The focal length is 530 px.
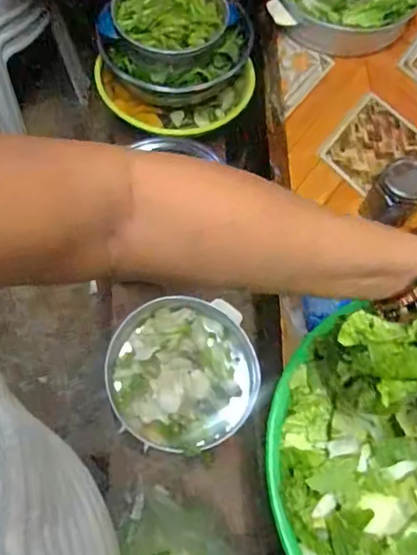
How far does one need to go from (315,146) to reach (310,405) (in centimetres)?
42.0

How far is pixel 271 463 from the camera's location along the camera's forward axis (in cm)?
49.0

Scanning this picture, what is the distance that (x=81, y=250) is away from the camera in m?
0.300

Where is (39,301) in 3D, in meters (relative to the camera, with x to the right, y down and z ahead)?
(-0.446, 0.055, 1.364)

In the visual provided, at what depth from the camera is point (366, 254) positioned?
36.1 centimetres

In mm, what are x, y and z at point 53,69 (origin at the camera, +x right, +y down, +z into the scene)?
(-421, -569, 1358)

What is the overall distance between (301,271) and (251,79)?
29.97 inches

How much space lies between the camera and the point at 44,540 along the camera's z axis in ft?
0.751

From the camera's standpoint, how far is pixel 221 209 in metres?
0.323

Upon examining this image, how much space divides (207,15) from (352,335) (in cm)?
75.7

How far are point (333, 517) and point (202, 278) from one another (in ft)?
0.787

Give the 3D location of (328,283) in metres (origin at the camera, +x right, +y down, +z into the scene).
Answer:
(0.081, 0.001, 0.373)

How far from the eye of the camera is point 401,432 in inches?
17.61

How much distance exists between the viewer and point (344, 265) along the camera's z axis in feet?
1.183

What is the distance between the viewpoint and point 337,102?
0.813 metres

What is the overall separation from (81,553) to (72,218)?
0.173 m

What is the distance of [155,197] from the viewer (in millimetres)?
299
